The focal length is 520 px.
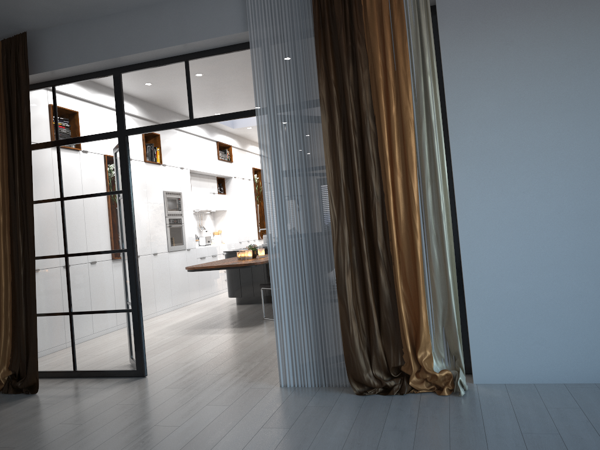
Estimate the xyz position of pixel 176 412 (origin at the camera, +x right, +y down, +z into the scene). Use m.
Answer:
(-0.83, 1.35, 3.49)

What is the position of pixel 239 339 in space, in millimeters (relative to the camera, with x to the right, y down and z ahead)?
(-664, 1403, 5687)

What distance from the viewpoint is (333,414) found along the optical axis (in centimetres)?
320

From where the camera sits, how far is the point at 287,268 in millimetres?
3865

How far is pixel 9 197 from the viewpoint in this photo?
14.9 ft

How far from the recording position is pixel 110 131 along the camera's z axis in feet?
15.0

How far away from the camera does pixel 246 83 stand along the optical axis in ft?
13.9

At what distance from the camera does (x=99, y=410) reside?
368cm

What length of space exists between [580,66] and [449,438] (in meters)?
2.45

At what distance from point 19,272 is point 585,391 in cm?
438

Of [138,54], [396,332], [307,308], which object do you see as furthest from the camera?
[138,54]

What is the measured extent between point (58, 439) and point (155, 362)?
1760 millimetres

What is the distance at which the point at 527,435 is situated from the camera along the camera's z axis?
2.67m

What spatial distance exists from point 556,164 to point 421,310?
1.30 m

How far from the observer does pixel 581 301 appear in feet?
11.0

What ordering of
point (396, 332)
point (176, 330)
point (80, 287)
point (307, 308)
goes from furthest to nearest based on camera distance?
point (176, 330) > point (80, 287) > point (307, 308) > point (396, 332)

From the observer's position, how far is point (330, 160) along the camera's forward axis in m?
3.63

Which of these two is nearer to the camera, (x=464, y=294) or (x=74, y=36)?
(x=464, y=294)

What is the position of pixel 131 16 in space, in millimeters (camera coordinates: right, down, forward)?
(-1386, -1602, 4274)

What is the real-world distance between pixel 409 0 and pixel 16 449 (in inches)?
150

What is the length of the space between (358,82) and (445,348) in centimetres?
192

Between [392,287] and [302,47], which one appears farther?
[302,47]

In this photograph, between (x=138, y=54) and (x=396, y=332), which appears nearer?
(x=396, y=332)
